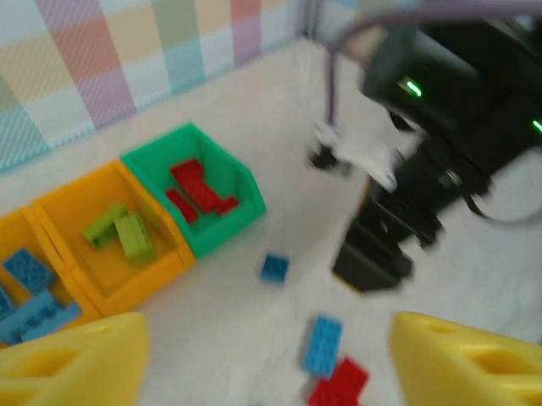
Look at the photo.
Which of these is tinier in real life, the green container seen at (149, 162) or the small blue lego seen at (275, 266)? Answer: The small blue lego.
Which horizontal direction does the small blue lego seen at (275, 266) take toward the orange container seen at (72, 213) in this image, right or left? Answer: Left.
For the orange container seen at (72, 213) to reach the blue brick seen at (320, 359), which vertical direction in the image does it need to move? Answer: Down.
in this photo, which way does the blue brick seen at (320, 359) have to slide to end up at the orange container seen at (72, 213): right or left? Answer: Left.
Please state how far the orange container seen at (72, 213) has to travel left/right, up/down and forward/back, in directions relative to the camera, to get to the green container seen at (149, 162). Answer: 9.0 centimetres right; 7.4 centimetres up; 4.4 centimetres forward.
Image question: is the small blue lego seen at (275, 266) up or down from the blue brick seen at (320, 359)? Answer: Up.
